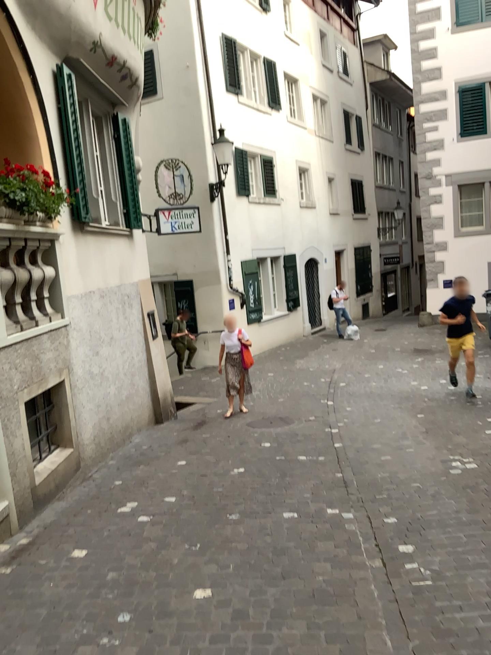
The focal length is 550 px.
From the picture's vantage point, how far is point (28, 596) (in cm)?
310

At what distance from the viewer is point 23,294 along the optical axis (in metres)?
4.59

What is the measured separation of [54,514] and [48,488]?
0.52 meters

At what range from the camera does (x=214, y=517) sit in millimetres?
4195

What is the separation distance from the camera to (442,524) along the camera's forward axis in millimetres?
3779

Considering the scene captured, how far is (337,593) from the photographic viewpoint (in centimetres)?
299

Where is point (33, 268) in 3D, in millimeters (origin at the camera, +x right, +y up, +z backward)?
(-1829, 488, -4695)

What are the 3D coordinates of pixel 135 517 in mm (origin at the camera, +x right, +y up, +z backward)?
(-861, -1483, -4246)

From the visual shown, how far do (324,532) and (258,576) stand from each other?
753 millimetres

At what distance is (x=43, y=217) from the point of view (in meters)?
4.64

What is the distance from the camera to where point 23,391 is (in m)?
4.43

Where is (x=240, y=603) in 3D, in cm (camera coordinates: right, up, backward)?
(-3, -149, -293)

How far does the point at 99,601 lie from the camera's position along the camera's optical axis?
9.88 ft

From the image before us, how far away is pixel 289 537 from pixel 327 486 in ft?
3.52

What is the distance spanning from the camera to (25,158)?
4980 mm
